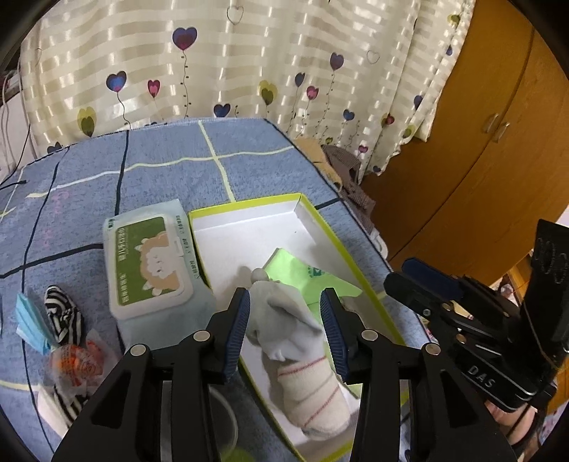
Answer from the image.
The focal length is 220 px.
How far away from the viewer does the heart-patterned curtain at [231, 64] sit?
393 millimeters

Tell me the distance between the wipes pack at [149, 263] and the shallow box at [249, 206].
148 millimeters

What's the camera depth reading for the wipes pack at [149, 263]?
139 millimeters

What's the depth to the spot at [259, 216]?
284 millimeters

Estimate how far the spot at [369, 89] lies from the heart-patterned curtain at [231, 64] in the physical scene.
490 millimeters

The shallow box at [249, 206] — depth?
264 millimeters

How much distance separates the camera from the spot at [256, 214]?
278 millimeters

